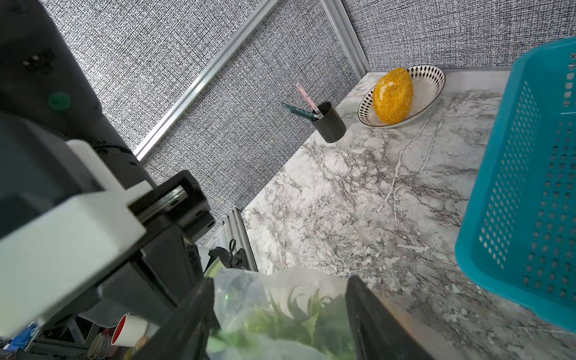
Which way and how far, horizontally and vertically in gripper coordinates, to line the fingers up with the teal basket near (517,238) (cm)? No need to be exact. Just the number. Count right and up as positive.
(+32, -11)
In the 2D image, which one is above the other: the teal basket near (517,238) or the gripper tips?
the teal basket near (517,238)
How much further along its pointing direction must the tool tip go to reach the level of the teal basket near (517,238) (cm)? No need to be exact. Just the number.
15
